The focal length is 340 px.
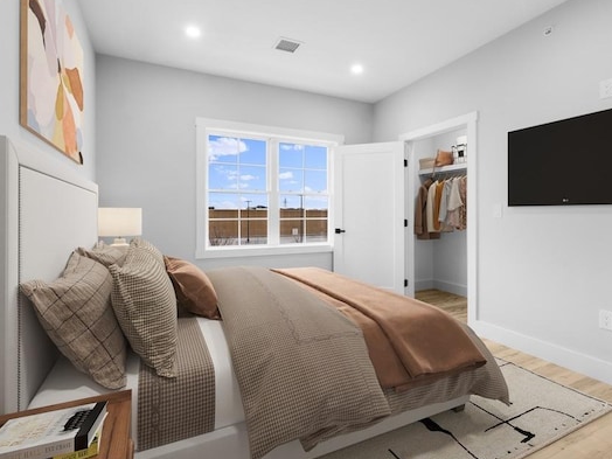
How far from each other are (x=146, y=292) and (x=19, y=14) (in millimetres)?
1252

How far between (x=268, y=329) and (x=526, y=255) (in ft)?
7.87

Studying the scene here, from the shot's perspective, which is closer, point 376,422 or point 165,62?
point 376,422

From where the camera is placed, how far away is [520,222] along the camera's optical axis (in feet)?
9.23

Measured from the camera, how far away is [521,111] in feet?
9.10

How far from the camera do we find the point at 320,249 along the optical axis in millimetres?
4431

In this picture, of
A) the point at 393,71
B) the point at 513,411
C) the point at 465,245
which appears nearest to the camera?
the point at 513,411

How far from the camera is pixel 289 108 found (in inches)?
167

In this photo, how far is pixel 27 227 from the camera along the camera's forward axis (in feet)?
3.89

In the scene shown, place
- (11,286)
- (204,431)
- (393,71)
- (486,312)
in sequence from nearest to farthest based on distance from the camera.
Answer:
1. (11,286)
2. (204,431)
3. (486,312)
4. (393,71)

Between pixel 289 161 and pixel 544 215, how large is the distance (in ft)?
9.34

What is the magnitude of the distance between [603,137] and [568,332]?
4.62ft

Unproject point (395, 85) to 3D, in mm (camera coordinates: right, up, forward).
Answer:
(1083, 1730, 4111)

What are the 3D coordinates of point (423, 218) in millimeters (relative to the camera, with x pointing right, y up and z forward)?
(1690, 151, 4858)

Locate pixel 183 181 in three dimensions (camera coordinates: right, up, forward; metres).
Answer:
(-1.30, 0.51, 3.73)

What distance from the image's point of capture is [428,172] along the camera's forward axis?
4.94 m

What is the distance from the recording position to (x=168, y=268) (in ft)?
6.40

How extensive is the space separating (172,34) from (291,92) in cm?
156

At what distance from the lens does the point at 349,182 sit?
4.30 m

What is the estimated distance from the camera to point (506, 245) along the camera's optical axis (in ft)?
9.64

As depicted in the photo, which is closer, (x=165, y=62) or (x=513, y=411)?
(x=513, y=411)

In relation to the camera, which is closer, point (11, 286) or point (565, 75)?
point (11, 286)

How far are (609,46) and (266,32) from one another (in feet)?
8.29
